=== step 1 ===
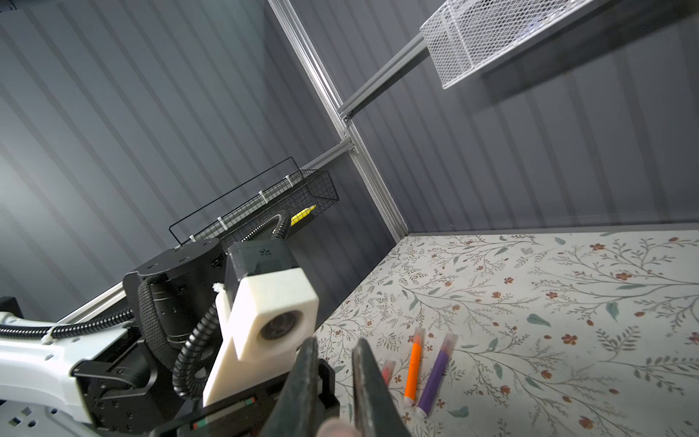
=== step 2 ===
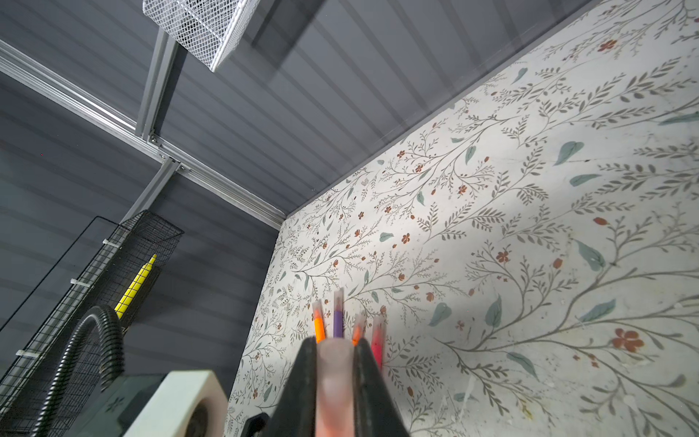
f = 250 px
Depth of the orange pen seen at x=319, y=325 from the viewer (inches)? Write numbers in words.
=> Seventeen inches.
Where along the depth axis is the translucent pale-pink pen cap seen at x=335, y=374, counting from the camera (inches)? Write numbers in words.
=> Three inches.
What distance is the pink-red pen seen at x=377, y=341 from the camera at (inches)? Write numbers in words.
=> Thirteen inches.
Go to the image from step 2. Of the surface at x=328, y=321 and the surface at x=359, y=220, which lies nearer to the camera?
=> The surface at x=328, y=321.
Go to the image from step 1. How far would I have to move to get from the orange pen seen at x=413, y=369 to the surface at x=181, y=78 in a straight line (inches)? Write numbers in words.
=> Thirty-two inches.
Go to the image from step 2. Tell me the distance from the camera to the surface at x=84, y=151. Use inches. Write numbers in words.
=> Twenty-four inches.
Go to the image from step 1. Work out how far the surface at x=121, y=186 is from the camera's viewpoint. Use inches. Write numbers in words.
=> Twenty-two inches.
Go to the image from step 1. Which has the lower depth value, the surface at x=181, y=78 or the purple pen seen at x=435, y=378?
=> The purple pen seen at x=435, y=378.
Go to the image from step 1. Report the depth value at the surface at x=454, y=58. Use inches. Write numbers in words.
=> Sixteen inches.
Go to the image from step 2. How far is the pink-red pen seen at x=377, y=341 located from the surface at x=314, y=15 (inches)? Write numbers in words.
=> Twenty inches.
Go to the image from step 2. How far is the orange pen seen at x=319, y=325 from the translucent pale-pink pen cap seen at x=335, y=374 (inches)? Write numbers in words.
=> Sixteen inches.
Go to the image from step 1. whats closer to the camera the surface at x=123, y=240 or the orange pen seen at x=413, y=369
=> The orange pen seen at x=413, y=369.
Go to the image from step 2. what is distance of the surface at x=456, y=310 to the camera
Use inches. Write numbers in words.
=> Eleven inches.
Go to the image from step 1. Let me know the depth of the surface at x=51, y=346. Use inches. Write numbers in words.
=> Nine inches.
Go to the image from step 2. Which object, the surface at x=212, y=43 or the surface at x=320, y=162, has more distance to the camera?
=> The surface at x=320, y=162.
